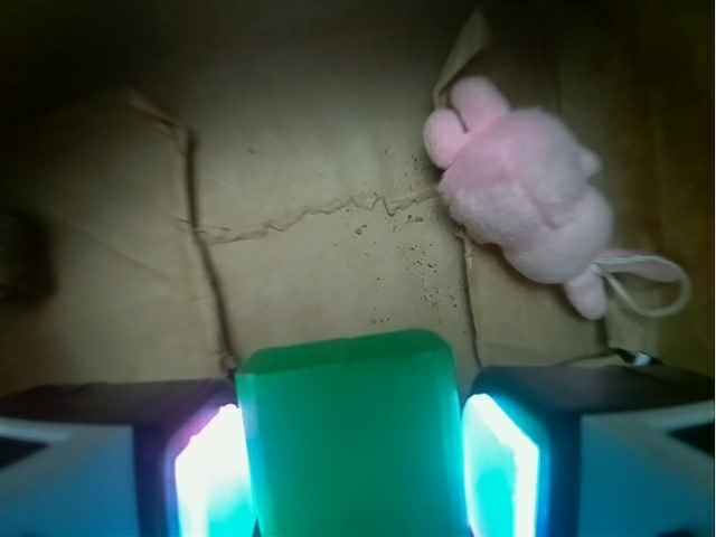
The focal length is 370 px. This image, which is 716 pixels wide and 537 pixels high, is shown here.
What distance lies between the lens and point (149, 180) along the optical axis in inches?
6.08

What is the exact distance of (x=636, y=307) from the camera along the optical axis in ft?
0.475

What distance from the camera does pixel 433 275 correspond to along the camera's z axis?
0.162 m

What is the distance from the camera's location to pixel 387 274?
0.161 metres

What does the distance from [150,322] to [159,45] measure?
4.70 inches

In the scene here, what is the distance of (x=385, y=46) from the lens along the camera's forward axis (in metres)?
0.157

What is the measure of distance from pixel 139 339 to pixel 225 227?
6.0 cm

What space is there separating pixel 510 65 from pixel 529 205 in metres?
0.079

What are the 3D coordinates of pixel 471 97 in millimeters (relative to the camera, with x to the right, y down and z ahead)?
(47, -63, 130)

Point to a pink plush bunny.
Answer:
(521, 196)

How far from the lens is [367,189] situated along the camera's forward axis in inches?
6.28

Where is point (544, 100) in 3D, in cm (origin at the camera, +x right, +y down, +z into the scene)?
(9.0, -7.6, 15.7)

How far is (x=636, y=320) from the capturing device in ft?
0.483

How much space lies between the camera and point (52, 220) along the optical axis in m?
0.152

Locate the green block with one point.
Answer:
(349, 442)

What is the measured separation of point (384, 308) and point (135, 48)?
0.511 ft
